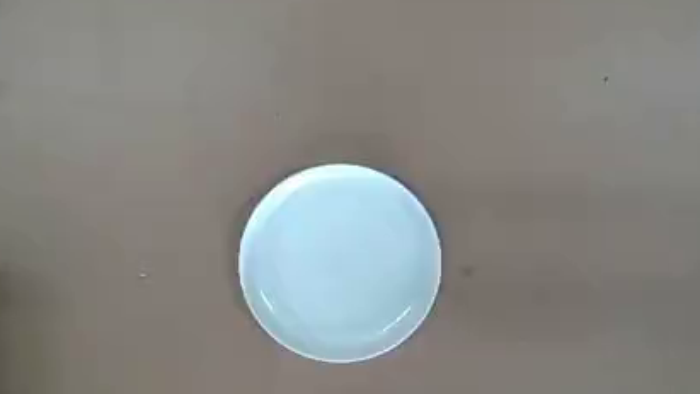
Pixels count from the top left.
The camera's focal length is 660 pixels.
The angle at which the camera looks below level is 83°.
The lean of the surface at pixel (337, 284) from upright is 89°.
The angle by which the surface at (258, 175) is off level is 0°.
